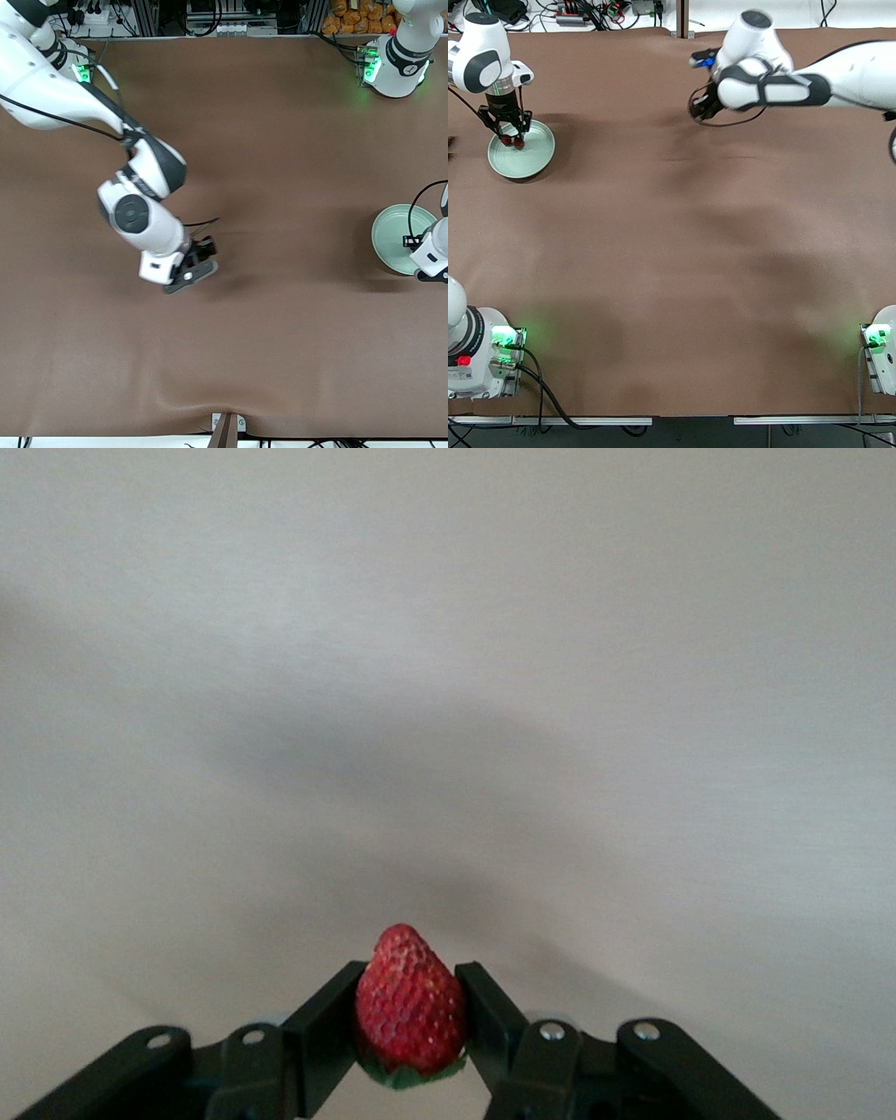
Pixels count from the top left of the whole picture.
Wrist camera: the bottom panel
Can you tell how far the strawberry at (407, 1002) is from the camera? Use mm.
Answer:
127 mm
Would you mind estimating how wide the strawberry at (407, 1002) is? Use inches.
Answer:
1.1 in
